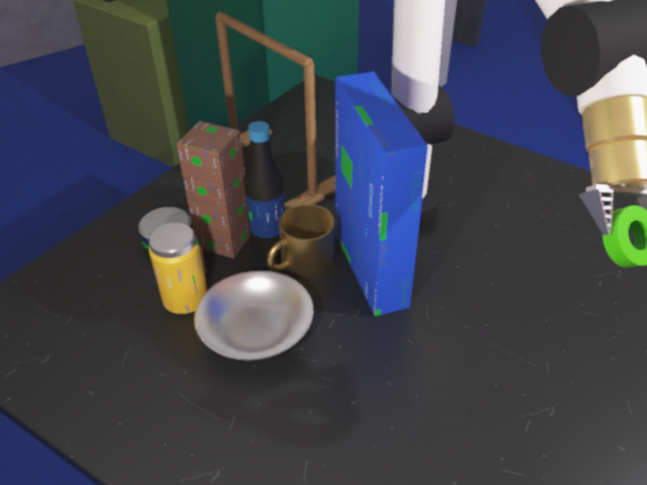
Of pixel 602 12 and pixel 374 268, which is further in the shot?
pixel 374 268

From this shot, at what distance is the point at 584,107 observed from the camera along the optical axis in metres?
0.68

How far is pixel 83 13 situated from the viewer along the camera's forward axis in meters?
2.42

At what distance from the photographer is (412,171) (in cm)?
81.5

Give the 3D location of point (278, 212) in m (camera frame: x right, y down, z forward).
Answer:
(-0.070, -0.047, 1.037)

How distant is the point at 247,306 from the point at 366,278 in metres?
0.19

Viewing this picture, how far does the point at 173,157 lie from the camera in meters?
2.62

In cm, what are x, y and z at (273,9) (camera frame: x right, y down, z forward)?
(-15.1, -70.6, 198.4)

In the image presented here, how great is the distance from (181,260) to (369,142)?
312mm

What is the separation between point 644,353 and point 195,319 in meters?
0.65

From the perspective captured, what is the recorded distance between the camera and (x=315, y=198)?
1180 millimetres

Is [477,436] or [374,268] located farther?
[374,268]

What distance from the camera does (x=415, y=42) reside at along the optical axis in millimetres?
941

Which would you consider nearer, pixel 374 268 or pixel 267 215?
pixel 374 268

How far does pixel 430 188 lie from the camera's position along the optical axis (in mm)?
1161

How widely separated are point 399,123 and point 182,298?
40.8cm

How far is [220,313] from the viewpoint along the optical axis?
982 mm
